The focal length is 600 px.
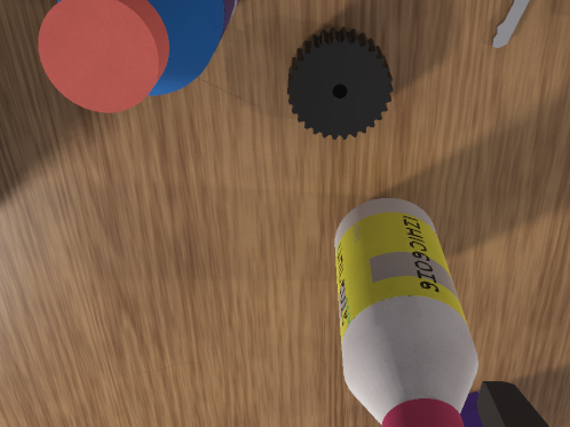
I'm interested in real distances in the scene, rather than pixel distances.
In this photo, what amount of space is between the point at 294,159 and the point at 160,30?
0.527ft

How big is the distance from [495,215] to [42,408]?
0.321 meters

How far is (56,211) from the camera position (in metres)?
0.329

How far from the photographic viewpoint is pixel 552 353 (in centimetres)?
37.0

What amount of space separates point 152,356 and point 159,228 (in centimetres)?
9.8

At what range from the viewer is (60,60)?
0.149 meters

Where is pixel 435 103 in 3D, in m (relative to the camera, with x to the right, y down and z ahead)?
(0.073, -0.053, 0.290)

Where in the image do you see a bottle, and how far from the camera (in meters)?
(140,14), 0.144 meters

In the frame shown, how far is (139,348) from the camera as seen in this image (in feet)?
1.246

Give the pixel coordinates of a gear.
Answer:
(333, 69)

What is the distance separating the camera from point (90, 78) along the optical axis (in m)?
0.151

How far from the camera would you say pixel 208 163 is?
311 millimetres

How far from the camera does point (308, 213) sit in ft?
1.064

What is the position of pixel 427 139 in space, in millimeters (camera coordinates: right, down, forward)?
(72, -37, 299)

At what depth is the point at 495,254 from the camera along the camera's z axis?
334 millimetres
